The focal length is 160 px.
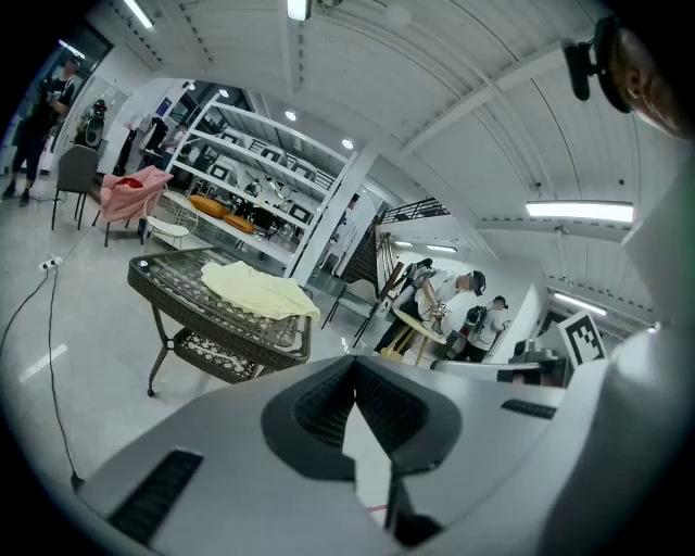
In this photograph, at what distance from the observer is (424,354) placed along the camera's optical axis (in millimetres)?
2959

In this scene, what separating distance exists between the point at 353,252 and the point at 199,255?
4052mm

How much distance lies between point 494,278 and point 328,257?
172.89 inches

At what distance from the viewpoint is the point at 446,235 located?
178.83 inches

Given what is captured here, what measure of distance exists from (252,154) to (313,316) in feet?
6.279

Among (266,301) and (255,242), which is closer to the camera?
(266,301)

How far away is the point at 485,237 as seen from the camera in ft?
9.681

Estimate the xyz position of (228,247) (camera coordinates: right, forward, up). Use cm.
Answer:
(-182.6, 210.5, 45.1)

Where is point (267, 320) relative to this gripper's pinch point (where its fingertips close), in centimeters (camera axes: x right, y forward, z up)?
(-28.2, 38.8, -9.1)

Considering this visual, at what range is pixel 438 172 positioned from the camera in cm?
236.8

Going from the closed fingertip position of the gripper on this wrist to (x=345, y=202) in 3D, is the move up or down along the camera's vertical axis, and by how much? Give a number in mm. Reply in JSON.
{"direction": "up", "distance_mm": 1092}

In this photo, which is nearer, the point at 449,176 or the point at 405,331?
the point at 405,331

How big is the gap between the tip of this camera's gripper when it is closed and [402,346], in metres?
1.971

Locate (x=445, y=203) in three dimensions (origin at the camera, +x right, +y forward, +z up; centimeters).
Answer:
(174.5, 262.7, 135.5)

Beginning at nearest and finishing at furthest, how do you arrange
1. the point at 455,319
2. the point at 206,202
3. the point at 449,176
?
the point at 206,202 → the point at 449,176 → the point at 455,319

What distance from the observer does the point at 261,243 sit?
1.725 m

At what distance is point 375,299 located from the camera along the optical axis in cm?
228.4

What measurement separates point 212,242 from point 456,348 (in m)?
5.048

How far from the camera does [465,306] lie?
11.328ft

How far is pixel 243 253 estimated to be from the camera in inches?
85.36

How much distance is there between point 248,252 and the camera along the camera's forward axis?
89.71 inches

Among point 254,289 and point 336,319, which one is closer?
point 254,289

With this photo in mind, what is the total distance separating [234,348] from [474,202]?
3.742m

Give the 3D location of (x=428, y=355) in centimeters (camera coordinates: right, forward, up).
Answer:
(159.6, 300.9, -162.0)

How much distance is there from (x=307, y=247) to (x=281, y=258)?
488mm

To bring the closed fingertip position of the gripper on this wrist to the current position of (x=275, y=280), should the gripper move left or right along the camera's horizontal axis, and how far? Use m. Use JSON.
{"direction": "left", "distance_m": 0.415}

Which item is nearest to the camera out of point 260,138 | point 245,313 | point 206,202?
point 245,313
